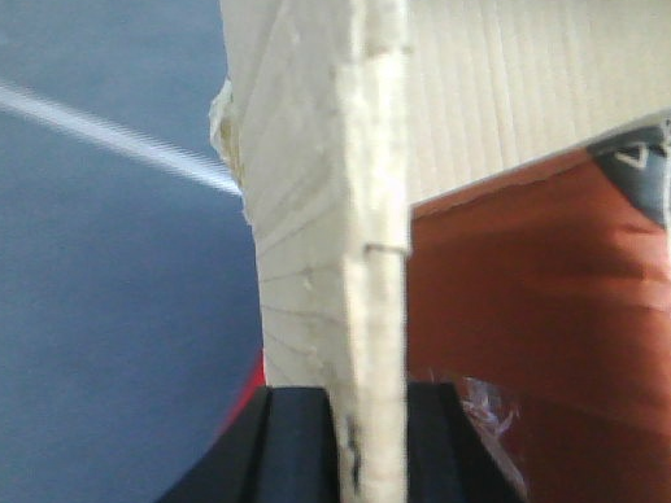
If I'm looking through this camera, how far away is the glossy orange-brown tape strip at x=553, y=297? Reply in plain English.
The depth of the glossy orange-brown tape strip at x=553, y=297 is 13.9 cm.
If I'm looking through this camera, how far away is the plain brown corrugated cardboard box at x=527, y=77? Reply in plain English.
The depth of the plain brown corrugated cardboard box at x=527, y=77 is 30.0 cm.
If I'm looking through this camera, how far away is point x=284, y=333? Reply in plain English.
The depth of point x=284, y=333 is 14.8 cm.
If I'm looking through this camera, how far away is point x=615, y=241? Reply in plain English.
The depth of point x=615, y=241 is 11.9 cm.
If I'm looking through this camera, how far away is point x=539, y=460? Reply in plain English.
The depth of point x=539, y=460 is 17.1 cm.
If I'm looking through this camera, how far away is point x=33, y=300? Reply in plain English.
The depth of point x=33, y=300 is 57.8 cm.
